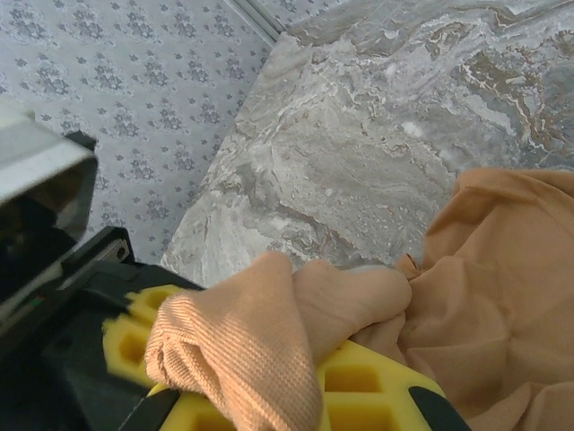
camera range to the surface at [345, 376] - 7.2 centimetres
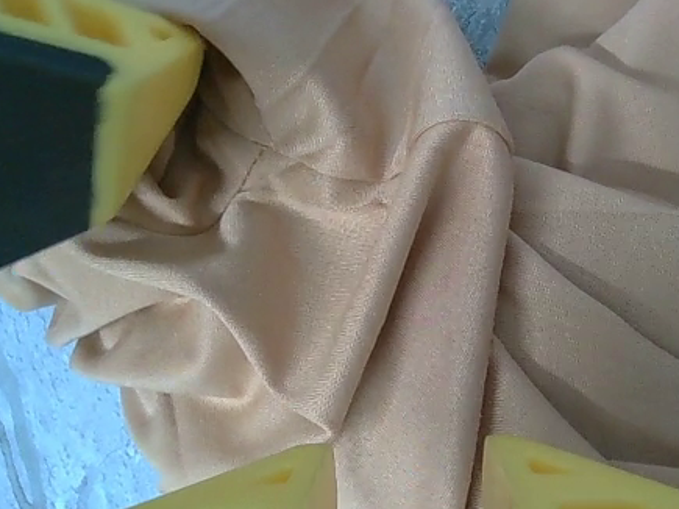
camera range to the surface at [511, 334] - 12.3 centimetres
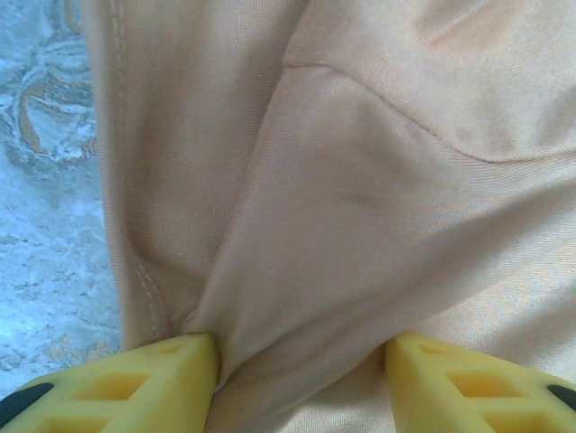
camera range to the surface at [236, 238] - 8.1 centimetres
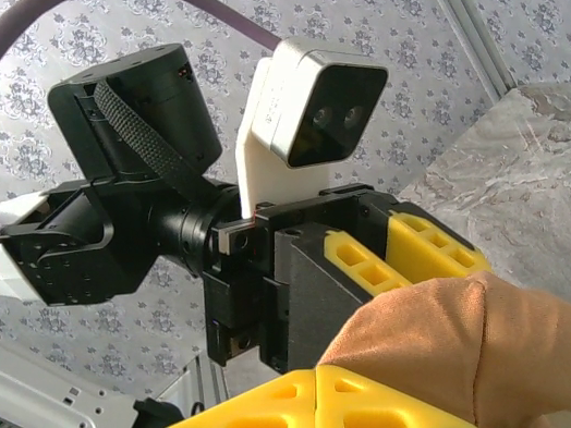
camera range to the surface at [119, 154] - 21.0 centimetres
